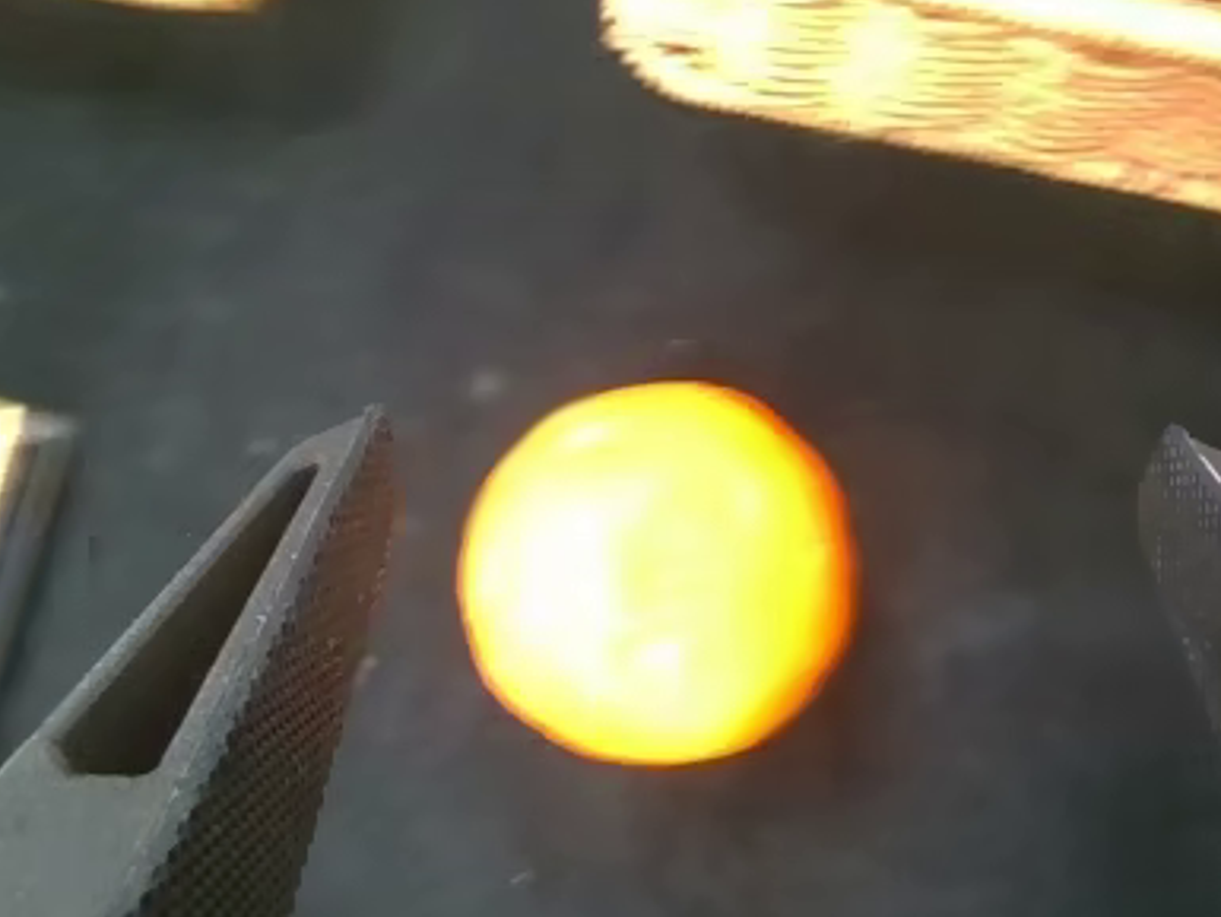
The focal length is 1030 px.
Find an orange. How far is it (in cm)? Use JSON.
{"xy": [658, 572], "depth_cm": 16.7}
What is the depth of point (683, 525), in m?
0.167
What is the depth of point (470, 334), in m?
0.237
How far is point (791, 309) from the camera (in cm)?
23.6
